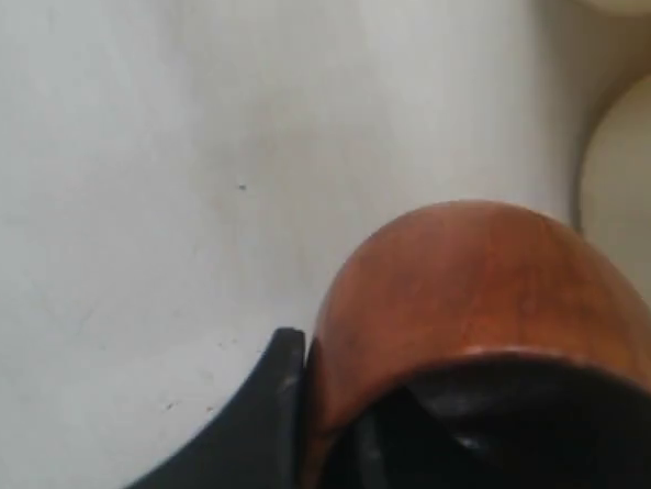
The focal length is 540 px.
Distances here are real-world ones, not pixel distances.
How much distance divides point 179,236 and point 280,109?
0.053 m

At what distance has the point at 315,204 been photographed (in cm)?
18.8

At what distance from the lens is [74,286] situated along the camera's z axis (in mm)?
169

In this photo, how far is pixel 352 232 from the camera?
195 mm

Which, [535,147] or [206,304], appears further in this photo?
[535,147]

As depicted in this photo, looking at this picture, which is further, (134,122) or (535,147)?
(535,147)

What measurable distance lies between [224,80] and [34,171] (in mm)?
62

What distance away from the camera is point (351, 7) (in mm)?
177

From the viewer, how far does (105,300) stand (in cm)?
17.3

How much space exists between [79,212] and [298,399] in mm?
110

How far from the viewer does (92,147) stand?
16.2 cm

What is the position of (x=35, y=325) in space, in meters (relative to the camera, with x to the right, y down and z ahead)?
(-0.088, 0.025, 0.168)

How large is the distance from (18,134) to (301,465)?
135 millimetres

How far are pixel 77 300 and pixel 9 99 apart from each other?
0.062 m

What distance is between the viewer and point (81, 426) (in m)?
0.178

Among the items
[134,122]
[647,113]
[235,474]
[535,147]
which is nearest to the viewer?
[235,474]

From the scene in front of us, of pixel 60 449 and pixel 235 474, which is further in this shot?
pixel 60 449

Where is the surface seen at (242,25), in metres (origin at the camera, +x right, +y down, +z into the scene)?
(-0.026, -0.068, 0.167)

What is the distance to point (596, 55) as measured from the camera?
0.693 ft

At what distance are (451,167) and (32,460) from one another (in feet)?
0.565

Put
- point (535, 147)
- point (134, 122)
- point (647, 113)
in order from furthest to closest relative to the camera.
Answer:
point (535, 147) > point (647, 113) > point (134, 122)

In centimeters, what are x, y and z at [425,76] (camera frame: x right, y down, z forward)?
(3.5, -6.0, 19.1)

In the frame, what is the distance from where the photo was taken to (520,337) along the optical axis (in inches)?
3.08
